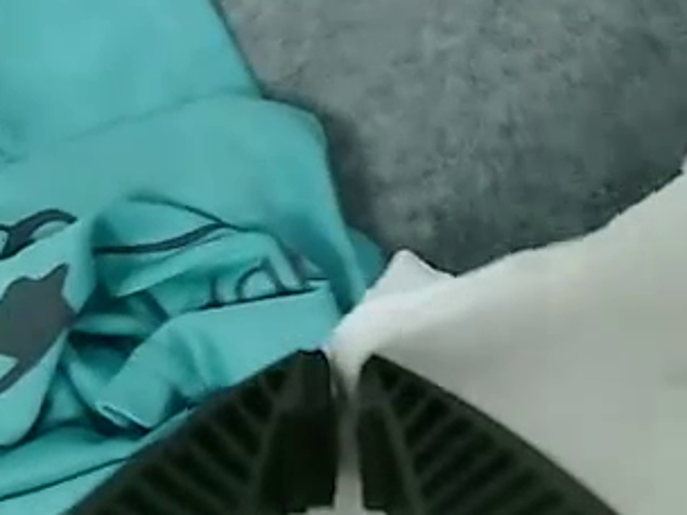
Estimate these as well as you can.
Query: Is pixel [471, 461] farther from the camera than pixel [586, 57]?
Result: no
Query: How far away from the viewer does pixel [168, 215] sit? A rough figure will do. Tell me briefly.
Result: It's roughly 24cm from the lens.
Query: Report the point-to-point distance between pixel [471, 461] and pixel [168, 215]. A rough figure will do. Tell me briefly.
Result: The distance is about 15cm.
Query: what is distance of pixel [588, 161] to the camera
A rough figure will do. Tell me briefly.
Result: Its depth is about 23cm.
